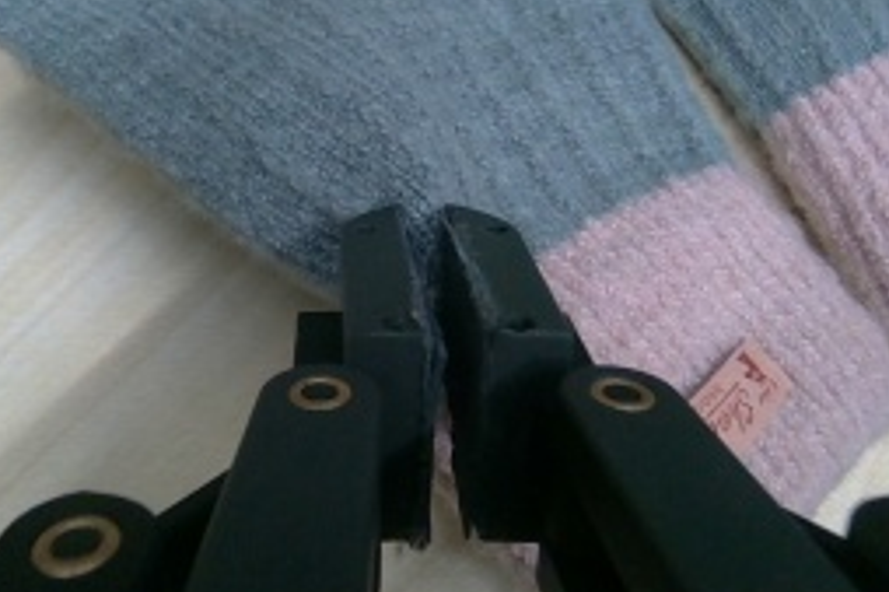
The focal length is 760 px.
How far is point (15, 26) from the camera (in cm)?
11.2
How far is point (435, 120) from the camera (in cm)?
12.4
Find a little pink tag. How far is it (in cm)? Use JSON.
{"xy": [740, 401], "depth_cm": 11.8}
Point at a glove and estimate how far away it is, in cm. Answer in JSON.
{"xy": [250, 5], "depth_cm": 12.4}
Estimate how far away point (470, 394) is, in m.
0.083
